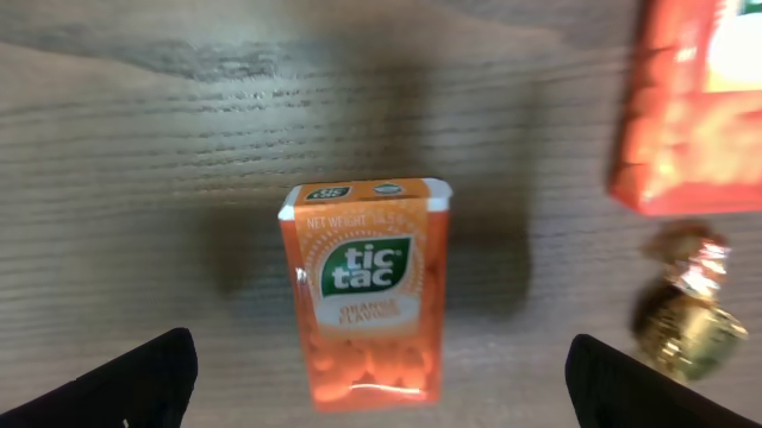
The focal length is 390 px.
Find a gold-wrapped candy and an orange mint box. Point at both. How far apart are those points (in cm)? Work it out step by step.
Gold-wrapped candy: at (685, 302), depth ≈ 10.5 cm
Orange mint box: at (368, 291), depth ≈ 9.1 cm
Difference in the image plane ≈ 8.7 cm
Depth difference = 10.5 - 9.1 = 1.4 cm
Total distance = sqrt(difference in the image plane^2 + depth difference^2) = sqrt(8.7^2 + 1.4^2) = 8.8 cm
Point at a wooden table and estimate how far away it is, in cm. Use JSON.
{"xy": [143, 178], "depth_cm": 9.5}
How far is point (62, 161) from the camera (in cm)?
9.3
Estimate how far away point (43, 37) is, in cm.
8.3
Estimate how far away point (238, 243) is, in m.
0.10
